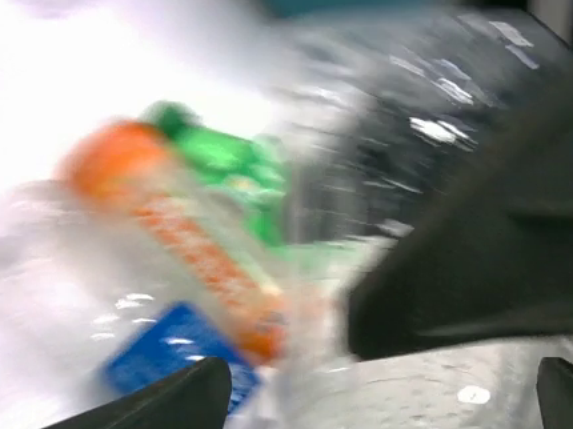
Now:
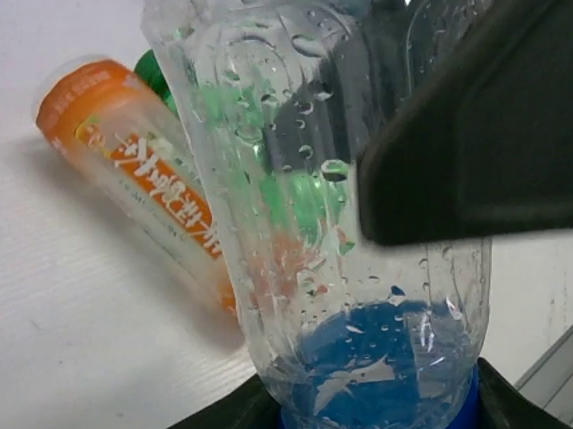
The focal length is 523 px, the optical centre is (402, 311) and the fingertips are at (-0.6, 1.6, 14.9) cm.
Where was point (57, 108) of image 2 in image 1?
[89, 167]
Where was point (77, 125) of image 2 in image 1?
[107, 183]
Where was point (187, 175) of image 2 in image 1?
[210, 231]
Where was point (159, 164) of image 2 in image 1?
[181, 220]
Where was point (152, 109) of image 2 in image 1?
[179, 168]
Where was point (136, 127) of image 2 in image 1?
[163, 185]
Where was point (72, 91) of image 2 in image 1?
[104, 152]
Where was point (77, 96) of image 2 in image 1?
[109, 157]
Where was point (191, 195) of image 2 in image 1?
[210, 249]
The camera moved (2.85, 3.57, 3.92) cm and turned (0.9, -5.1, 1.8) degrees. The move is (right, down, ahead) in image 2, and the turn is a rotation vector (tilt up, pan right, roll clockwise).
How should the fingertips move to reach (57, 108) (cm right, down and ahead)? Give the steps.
Same point in image 1: (89, 167)
Lens distortion: small
Without the rotation = (89, 167) rotated by (-0.9, 5.1, -1.8) degrees = (146, 191)
Disparity in x = 146 - 57 = 89 px
Pixels from centre = 146 - 402 = -256 px
Depth = (focal length × move right - pixels from centre × move ahead) / disparity = (523 × 2.85 - (-256) × 3.92) / 89 = (1490.55 - (-1003.52)) / 89 = 2494.07 / 89 = 28.0 cm
Right of the camera ≈ -18.7 cm
Down from the camera ≈ -11.0 cm
Offset = (right, down, depth) - fingertips = (-18.7, -11.0, 28.0) - (-0.6, 1.6, 14.9) = (-18.1, -12.6, 13.1) cm
If I closed now, would that point be between the fingertips? no
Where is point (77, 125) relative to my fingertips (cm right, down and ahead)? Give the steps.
Same point in image 1: (107, 183)
Lens distortion: small
Without the rotation = (107, 183) rotated by (-0.9, 5.1, -1.8) degrees = (163, 205)
Disparity in x = 163 - 77 = 86 px
Pixels from centre = 163 - 402 = -239 px
Depth = (focal length × move right - pixels from centre × move ahead) / disparity = (523 × 2.85 - (-239) × 3.92) / 86 = (1490.55 - (-936.88)) / 86 = 2427.43 / 86 = 28.2 cm
Right of the camera ≈ -17.7 cm
Down from the camera ≈ -10.2 cm
Offset = (right, down, depth) - fingertips = (-17.7, -10.2, 28.2) - (-0.6, 1.6, 14.9) = (-17.1, -11.8, 13.3) cm
If I closed now, would that point be between the fingertips? no
